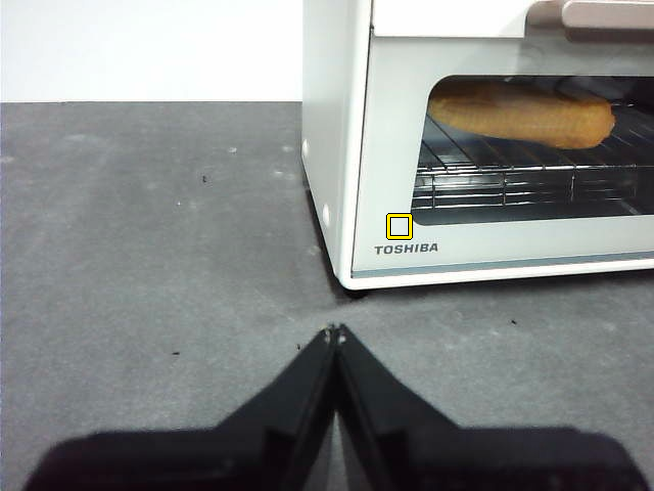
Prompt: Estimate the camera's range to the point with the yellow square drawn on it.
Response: 276mm.

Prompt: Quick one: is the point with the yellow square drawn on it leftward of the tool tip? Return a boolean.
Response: False

